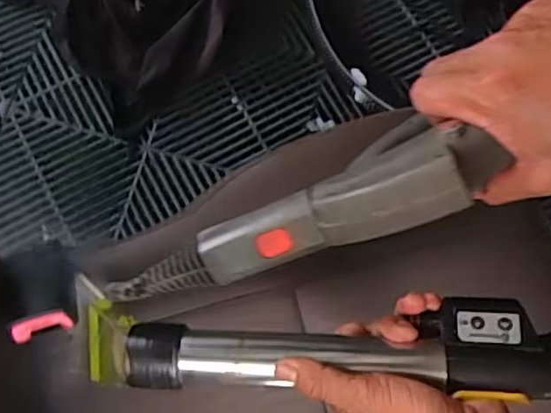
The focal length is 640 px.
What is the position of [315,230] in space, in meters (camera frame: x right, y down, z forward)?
(0.022, 0.014, 0.362)

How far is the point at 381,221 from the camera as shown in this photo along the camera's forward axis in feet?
1.111

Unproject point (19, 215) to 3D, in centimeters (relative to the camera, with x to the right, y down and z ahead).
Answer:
(-32.9, 1.2, 81.2)

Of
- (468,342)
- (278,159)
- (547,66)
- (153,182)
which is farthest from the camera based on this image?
(153,182)

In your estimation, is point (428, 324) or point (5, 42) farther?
point (5, 42)

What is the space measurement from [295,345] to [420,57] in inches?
23.23

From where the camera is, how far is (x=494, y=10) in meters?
0.904

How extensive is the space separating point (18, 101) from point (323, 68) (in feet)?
1.364

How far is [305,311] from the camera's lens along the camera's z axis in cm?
54.2

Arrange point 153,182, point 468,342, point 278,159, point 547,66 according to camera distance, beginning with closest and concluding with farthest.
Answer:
point 547,66
point 468,342
point 278,159
point 153,182

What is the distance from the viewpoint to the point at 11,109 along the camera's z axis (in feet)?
2.767

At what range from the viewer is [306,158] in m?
0.519

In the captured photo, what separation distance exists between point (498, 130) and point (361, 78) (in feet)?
1.632

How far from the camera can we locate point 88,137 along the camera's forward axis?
0.842 m

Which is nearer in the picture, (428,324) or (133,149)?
(428,324)

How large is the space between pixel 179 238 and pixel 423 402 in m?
0.237

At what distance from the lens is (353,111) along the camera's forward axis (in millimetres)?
873

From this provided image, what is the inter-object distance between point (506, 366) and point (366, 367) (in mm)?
85

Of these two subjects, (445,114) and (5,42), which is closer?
(445,114)

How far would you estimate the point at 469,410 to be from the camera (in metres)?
0.385

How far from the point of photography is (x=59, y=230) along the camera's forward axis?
81.1 cm

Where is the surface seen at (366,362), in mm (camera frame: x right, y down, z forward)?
(59, 101, 420)

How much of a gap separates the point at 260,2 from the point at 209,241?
610 mm
